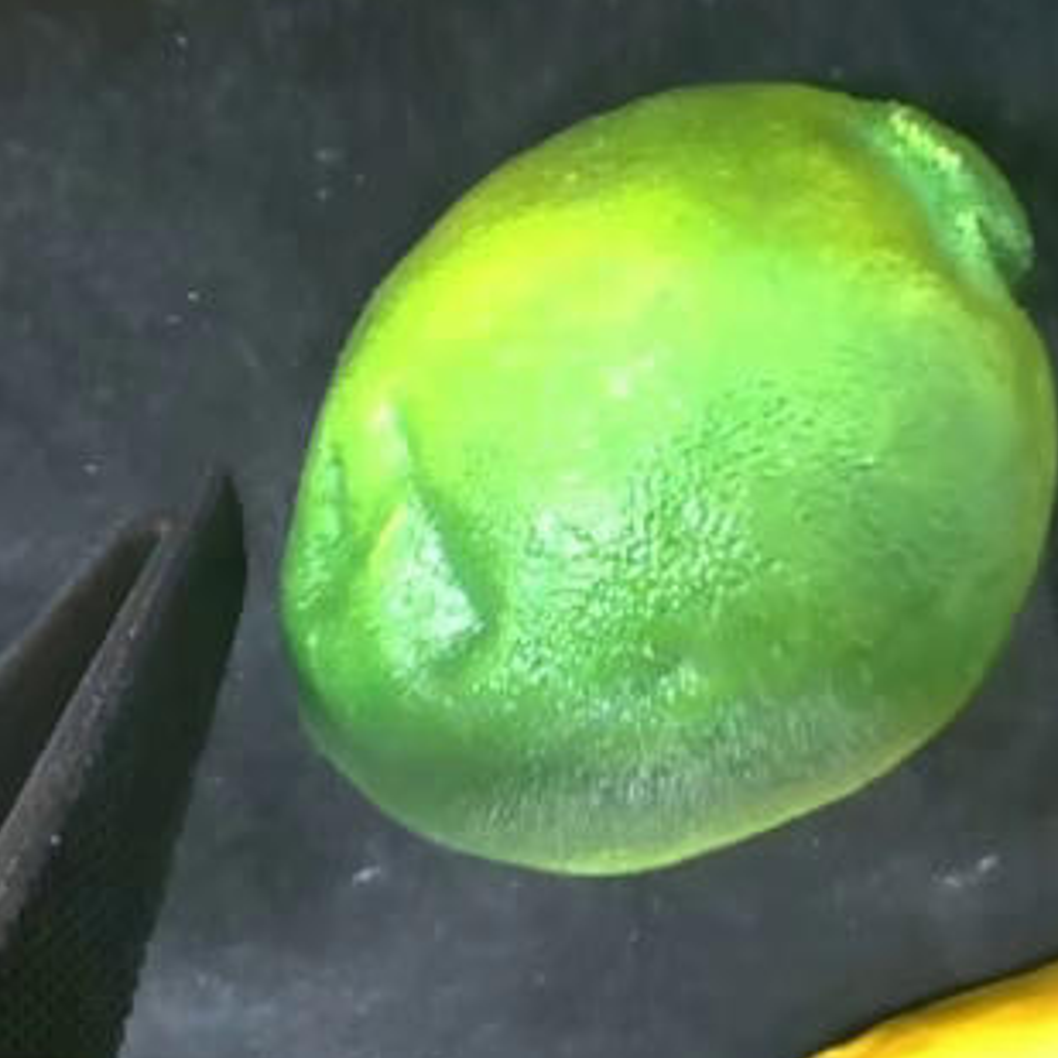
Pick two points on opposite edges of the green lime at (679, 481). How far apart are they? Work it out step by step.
Real size ≈ 6.1 cm
Endpoints: (303, 481), (1056, 481)
Apparent size = 1056 - 303 = 753 px
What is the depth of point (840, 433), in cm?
7.5
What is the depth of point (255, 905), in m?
0.182
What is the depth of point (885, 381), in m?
0.075
